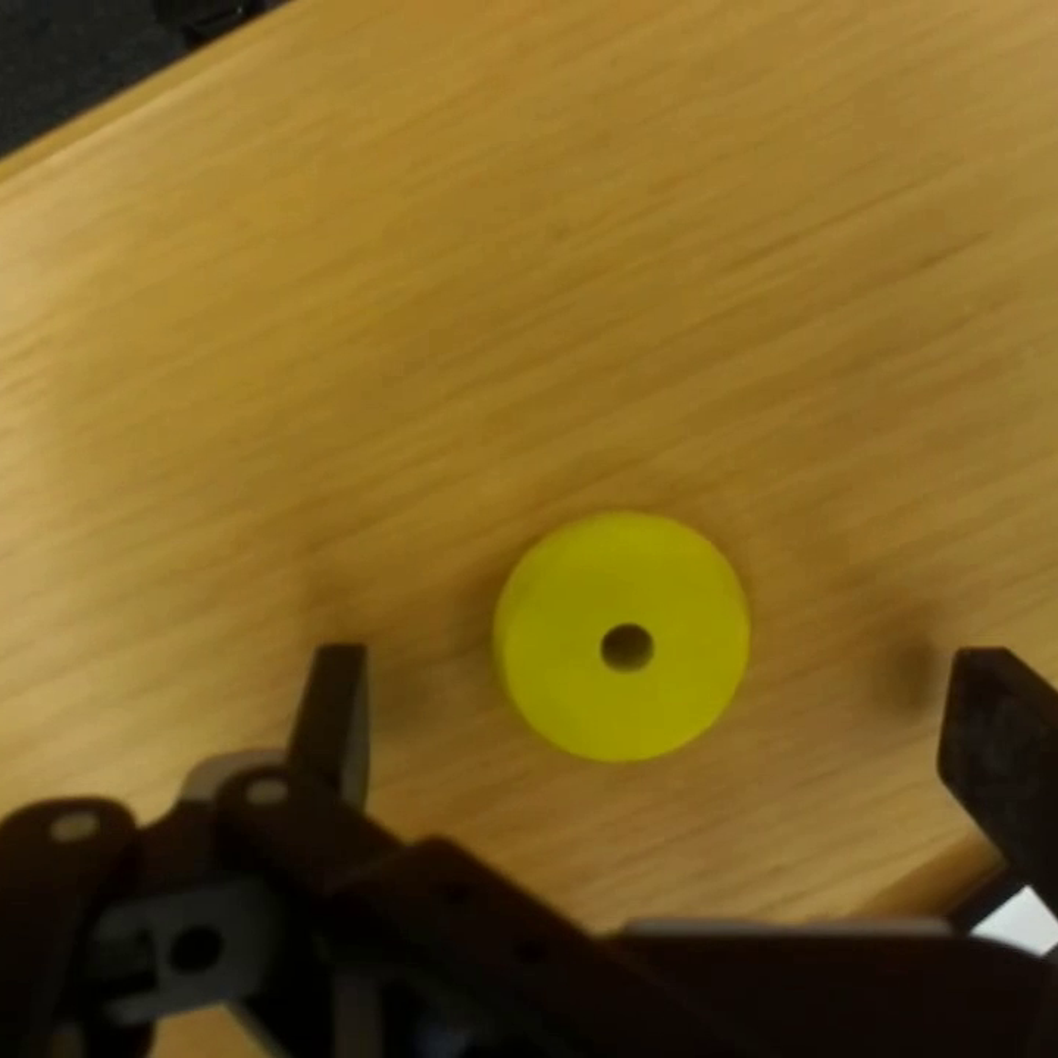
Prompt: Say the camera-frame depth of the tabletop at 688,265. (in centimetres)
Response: ~14.8 centimetres

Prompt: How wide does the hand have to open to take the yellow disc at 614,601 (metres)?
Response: ~0.035 metres

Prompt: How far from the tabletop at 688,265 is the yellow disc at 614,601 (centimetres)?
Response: ~4.7 centimetres

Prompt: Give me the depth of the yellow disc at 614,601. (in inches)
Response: ~5.8 inches

